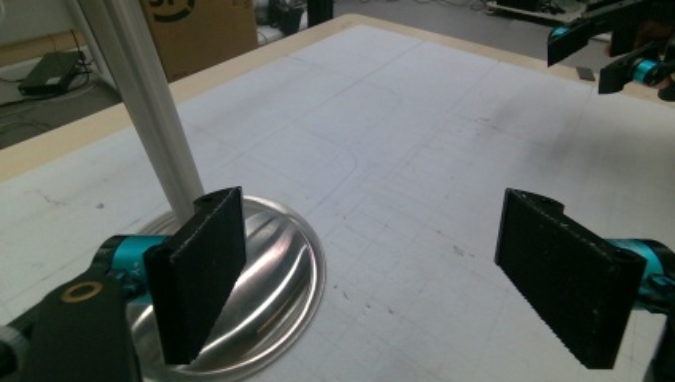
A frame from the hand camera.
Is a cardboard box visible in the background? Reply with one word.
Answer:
Yes
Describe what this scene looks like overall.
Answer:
A robot gripper with two black fingers is held open over a white tabletop with faint lines and marks and a pale wooden edge. On the left, a silver metal pole rises from a shiny round metal piece. Part of another black and teal gripper shows at the top right, and a cardboard box and some cables are in the background.
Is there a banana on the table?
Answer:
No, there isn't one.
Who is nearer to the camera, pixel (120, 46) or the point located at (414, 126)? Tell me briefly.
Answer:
Pixel (120, 46), it seems.
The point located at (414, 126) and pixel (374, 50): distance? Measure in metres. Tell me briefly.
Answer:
Estimated: 0.217 m.
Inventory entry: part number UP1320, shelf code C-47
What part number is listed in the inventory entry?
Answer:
The part number listed is UP1320.
